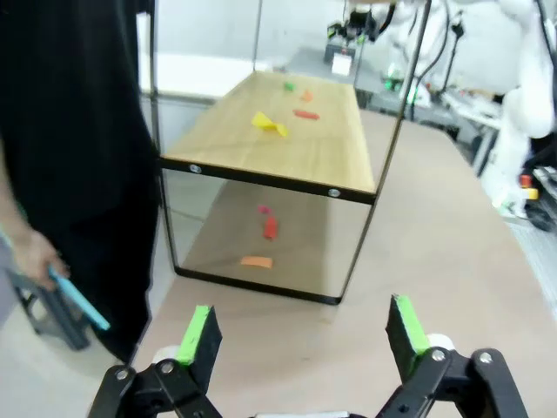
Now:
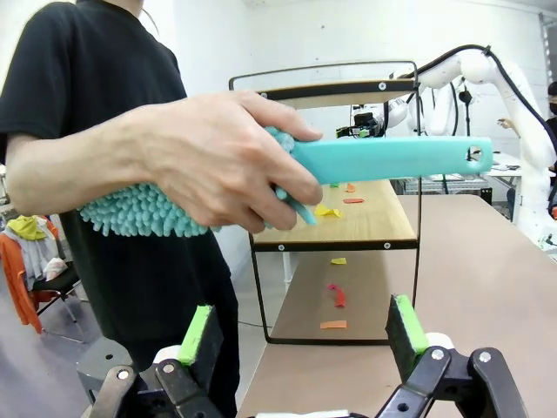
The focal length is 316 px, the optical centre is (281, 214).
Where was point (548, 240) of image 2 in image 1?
[509, 208]
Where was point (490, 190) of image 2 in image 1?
[457, 130]
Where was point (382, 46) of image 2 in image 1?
out of view
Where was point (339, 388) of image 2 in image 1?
[247, 350]
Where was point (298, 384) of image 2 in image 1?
hidden
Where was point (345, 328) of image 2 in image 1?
[269, 269]
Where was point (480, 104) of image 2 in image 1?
[467, 43]
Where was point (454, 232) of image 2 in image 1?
[415, 171]
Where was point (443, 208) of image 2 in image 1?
[408, 139]
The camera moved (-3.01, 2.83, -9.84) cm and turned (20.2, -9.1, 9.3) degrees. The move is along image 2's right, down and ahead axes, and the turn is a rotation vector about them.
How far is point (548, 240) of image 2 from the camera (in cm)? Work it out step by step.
Same point in image 1: (509, 208)
Lens distortion: too large to triangulate
Depth: about 78.7 cm
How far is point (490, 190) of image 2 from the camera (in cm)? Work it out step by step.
Same point in image 1: (457, 130)
Lens distortion: too large to triangulate
Depth: about 184.3 cm
